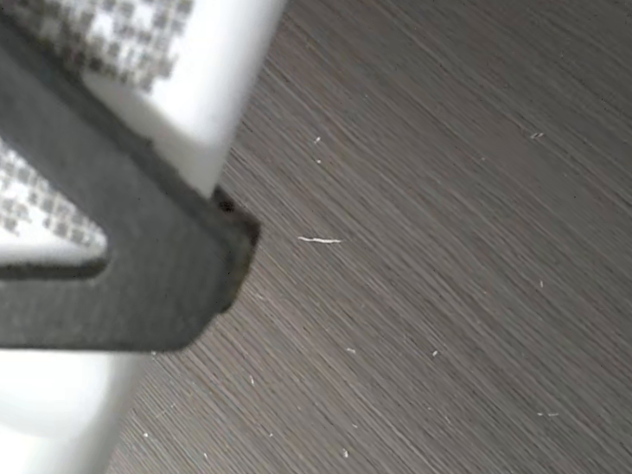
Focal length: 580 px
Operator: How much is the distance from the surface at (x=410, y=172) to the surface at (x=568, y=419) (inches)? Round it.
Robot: 6
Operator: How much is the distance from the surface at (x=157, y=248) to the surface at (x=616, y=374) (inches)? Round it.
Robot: 14
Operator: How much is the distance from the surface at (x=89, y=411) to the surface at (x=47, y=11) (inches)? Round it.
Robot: 2
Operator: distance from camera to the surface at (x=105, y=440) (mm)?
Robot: 81
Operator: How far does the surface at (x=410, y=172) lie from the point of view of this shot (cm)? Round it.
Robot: 38
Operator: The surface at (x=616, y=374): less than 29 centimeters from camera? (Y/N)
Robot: N
